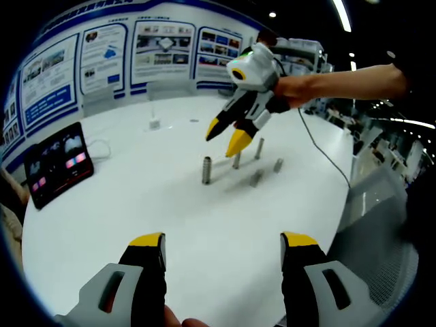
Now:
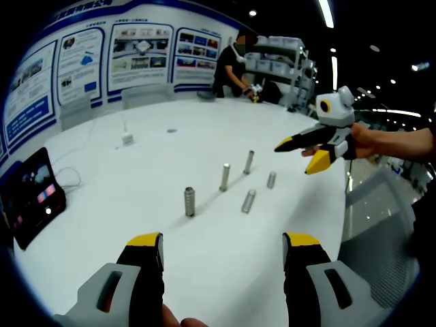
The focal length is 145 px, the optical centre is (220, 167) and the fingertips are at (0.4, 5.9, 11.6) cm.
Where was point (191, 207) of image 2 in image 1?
[208, 175]
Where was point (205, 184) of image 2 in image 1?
[220, 163]
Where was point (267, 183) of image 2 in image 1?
[274, 168]
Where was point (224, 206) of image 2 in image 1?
[235, 180]
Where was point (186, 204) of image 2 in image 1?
[203, 171]
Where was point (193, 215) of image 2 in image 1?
[208, 183]
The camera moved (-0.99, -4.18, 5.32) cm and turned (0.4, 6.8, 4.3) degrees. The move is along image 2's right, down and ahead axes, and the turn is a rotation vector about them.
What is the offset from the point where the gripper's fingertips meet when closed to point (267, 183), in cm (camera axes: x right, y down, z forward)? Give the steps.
Same point in image 1: (274, 168)
Lens distortion: too large to triangulate
Estimated depth ≈ 30.6 cm
Right of the camera ≈ 10.2 cm
Down from the camera ≈ 3.6 cm
Offset = (right, down, depth) − fingertips = (10.2, 3.6, 30.6) − (0.4, 5.9, 11.6) = (9.8, -2.3, 19.0) cm
Would the fingertips close on that exact spot? no
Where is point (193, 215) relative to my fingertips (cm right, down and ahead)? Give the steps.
Same point in image 1: (208, 183)
Lens distortion: too large to triangulate
Estimated depth ≈ 22.3 cm
Right of the camera ≈ -4.5 cm
Down from the camera ≈ 7.9 cm
Offset = (right, down, depth) − fingertips = (-4.5, 7.9, 22.3) − (0.4, 5.9, 11.6) = (-4.9, 2.0, 10.7) cm
Would the fingertips close on that exact spot? no
